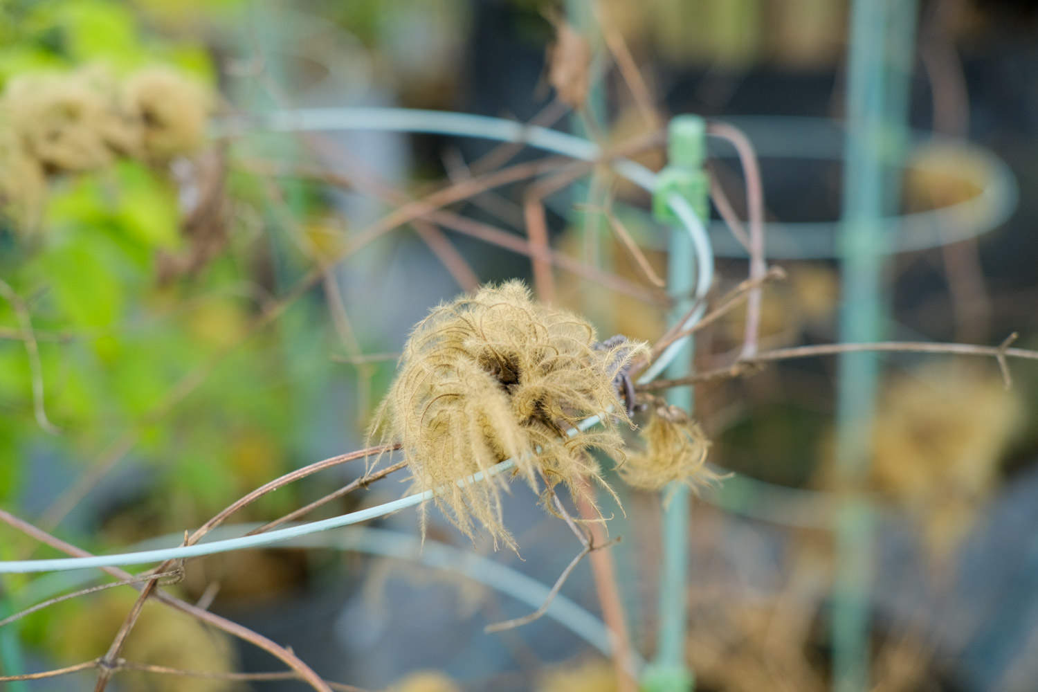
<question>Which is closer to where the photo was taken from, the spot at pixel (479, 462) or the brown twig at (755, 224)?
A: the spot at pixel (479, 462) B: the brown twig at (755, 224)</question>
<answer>A</answer>
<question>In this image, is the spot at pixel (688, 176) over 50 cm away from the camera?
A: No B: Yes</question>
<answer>A</answer>
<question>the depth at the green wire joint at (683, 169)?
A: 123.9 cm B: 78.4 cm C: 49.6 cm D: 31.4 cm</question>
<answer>D</answer>
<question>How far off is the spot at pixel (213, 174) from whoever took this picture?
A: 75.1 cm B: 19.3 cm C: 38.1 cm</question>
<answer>C</answer>
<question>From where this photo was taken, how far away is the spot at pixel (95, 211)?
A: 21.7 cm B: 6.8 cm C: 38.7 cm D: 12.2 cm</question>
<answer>C</answer>
